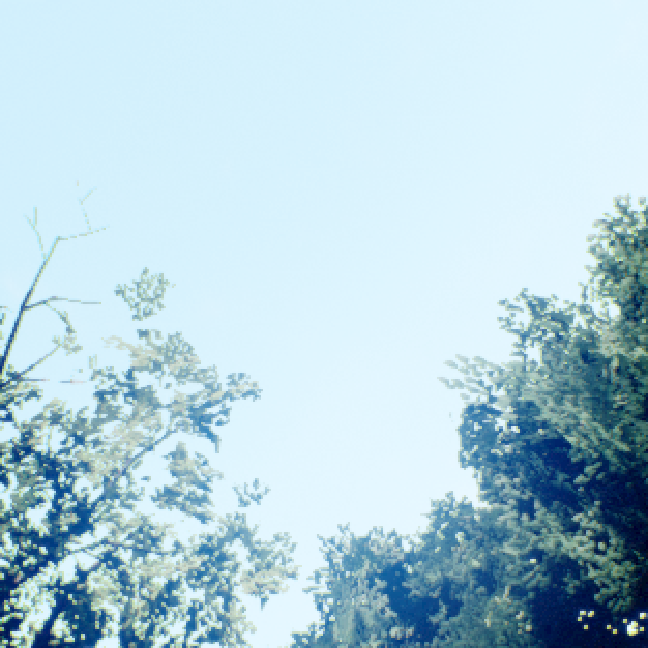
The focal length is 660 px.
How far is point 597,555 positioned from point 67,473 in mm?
19004

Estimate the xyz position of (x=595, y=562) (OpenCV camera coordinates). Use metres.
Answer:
(10.99, 9.72, 25.41)

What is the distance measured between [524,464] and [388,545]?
56.5 feet

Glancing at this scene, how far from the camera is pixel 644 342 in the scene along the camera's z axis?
889 inches

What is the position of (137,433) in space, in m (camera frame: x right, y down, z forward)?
(-4.32, 2.67, 15.30)

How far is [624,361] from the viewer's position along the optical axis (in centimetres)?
2202

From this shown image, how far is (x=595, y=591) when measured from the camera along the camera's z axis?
2492 centimetres

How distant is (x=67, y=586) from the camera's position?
49.7 ft

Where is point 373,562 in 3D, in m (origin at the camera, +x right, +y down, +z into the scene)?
(3.52, 16.77, 44.03)

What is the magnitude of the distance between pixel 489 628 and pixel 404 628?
35.4ft

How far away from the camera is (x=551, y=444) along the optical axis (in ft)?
88.6

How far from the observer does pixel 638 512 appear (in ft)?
78.3

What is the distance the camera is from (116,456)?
16.1 m

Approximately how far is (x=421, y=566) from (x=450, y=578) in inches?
89.5

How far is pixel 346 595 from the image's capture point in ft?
119

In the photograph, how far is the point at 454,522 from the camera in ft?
169

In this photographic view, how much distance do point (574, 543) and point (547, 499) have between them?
247 centimetres
